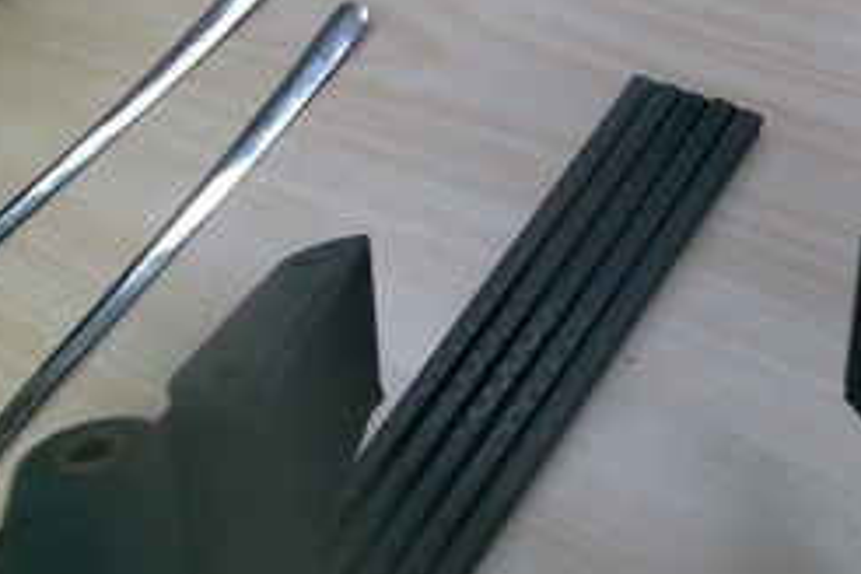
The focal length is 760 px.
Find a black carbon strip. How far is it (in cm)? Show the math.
Pixel: (481, 421)
Opposite edges: (438, 347), (561, 433)
Apparent span = √((561 - 438)² + (433 - 347)²) = 150 px
Real span ≈ 2.9 cm
Depth = focal length · real span / apparent span = 760 · 2.9 / 150 = 14.7 cm
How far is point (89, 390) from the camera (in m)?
0.153
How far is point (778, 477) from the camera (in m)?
0.133
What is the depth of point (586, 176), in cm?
16.7
